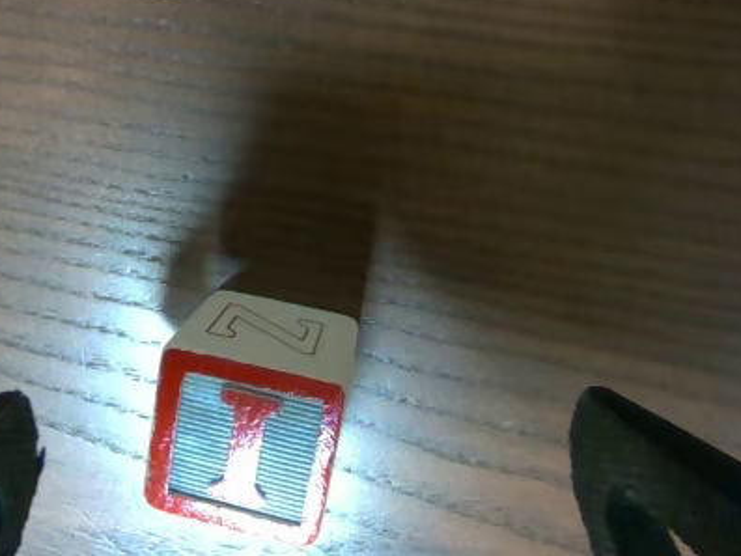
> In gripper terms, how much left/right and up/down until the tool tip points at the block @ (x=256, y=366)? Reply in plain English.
Translate 0.6 centimeters left and 1.1 centimeters up.
